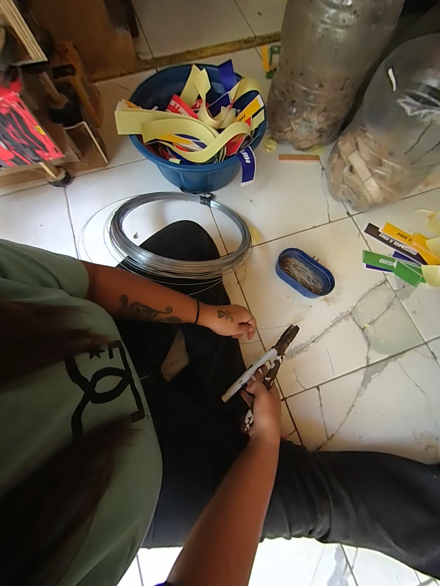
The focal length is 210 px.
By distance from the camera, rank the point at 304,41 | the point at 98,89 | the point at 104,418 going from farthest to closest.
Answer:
the point at 98,89 → the point at 304,41 → the point at 104,418

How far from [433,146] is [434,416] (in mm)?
597

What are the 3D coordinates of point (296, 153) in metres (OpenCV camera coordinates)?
(0.251, -0.460, 0.701)

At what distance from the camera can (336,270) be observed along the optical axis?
612 mm

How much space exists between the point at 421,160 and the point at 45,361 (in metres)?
0.724

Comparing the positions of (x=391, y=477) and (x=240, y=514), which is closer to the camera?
(x=240, y=514)

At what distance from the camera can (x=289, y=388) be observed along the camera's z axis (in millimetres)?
518

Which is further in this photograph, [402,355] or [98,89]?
[98,89]

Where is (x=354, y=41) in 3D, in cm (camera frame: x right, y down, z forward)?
(28.1, -52.8, 44.5)

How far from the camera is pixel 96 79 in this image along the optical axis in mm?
737

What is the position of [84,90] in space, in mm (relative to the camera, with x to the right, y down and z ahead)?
(-383, -571, 600)

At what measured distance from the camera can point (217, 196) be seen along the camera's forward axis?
2.150 ft

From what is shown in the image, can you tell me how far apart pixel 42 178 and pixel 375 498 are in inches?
44.09

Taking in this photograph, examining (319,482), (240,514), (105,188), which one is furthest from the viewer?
(105,188)

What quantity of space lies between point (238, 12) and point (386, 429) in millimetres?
1582

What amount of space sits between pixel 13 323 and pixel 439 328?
841 millimetres

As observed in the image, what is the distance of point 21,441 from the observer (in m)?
0.148

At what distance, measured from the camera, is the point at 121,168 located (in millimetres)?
669

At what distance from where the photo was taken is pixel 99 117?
68.1 centimetres

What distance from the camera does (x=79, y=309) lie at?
213 mm

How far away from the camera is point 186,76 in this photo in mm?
597

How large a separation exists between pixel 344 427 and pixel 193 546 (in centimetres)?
40.2

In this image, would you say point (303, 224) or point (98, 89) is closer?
point (303, 224)
